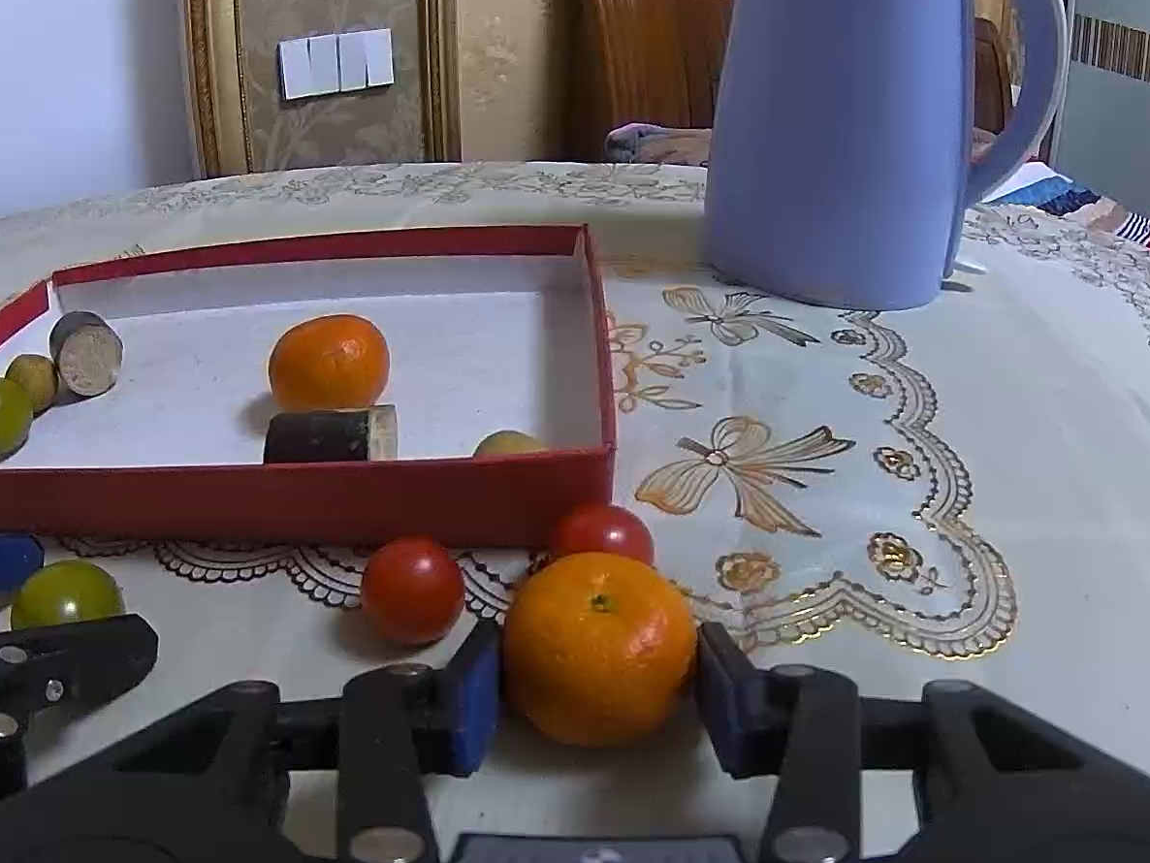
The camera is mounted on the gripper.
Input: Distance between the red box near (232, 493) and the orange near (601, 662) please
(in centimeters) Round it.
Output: 12 cm.
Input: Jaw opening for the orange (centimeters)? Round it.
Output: 4 cm.
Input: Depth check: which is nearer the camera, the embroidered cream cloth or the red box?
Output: The red box.
